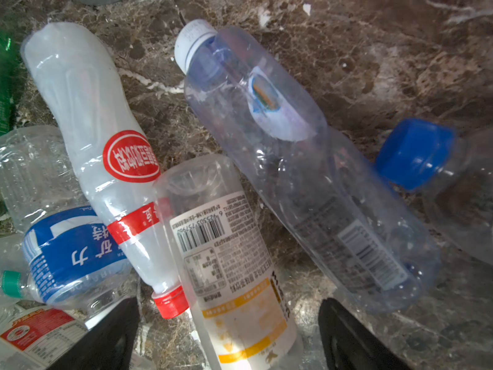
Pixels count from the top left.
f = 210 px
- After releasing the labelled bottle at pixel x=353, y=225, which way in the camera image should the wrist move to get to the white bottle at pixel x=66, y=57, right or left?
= left
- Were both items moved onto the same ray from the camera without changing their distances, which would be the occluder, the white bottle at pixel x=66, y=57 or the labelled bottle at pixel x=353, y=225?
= the labelled bottle
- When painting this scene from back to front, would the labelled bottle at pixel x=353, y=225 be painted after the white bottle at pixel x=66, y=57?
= yes
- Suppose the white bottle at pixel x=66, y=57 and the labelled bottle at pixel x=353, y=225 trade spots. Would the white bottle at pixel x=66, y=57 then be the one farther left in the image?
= no
